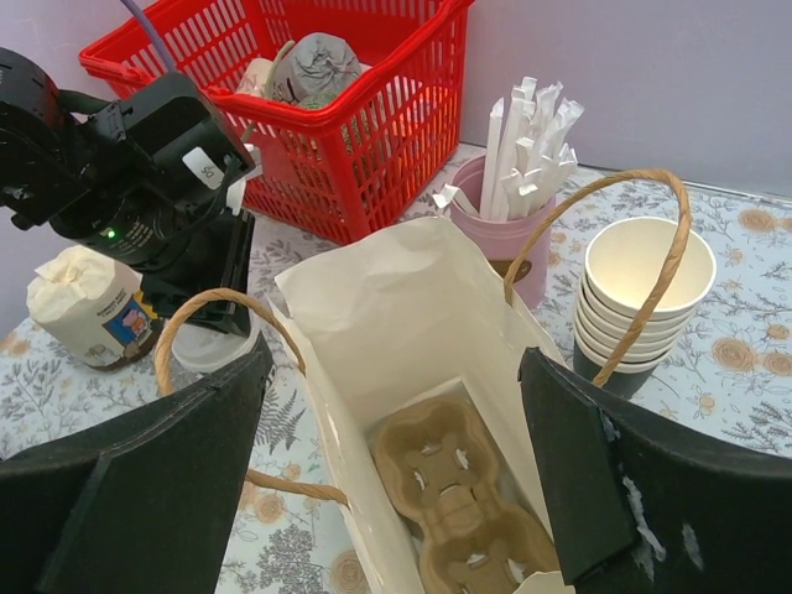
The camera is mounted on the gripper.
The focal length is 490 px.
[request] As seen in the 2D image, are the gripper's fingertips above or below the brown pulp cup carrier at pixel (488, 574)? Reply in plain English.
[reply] In the 2D image, the gripper's fingertips are above the brown pulp cup carrier at pixel (488, 574).
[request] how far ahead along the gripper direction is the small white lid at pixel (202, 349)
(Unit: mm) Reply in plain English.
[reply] In the gripper's forward direction, the gap from the tips to the small white lid at pixel (202, 349) measures 180 millimetres.
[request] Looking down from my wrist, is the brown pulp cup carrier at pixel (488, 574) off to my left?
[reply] No.
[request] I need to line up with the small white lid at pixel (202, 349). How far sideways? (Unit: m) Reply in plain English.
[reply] The arm's lateral step to align the jaws with the small white lid at pixel (202, 349) is 0.184 metres left.
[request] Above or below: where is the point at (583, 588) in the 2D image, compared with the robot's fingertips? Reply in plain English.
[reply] The point at (583, 588) appears below the robot's fingertips in the 2D image.
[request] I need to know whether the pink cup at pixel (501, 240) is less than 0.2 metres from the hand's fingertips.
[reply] No.
